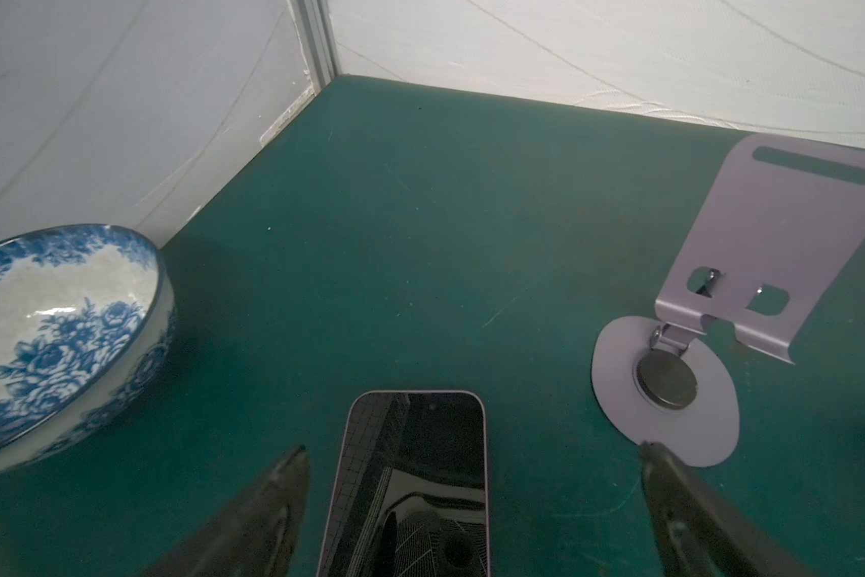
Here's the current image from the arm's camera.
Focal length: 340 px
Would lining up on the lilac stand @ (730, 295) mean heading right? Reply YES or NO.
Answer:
YES
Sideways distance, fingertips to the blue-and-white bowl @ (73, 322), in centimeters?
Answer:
To line the gripper up with the blue-and-white bowl @ (73, 322), it needs to move 23.2 centimeters left.
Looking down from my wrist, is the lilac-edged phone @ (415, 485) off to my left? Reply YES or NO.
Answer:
YES
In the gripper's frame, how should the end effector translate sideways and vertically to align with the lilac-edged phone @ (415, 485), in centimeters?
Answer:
The in-plane displacement from the gripper axis to the lilac-edged phone @ (415, 485) amounts to 2.8 centimeters left and 6.7 centimeters down.
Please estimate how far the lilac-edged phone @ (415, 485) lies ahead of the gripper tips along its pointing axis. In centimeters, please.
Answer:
Along the tool axis, the lilac-edged phone @ (415, 485) sits beyond the tool tip by 3.8 centimeters.
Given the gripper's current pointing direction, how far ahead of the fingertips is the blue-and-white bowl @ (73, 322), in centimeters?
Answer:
In the pointing direction, the distance still to close between the jaws and the blue-and-white bowl @ (73, 322) is 10.1 centimeters.
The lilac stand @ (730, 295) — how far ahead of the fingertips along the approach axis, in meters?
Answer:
In the gripper's forward direction, the gap from the tips to the lilac stand @ (730, 295) measures 0.074 meters.
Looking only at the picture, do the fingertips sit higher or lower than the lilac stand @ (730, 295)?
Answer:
In the picture, the fingertips appear lower than the lilac stand @ (730, 295).
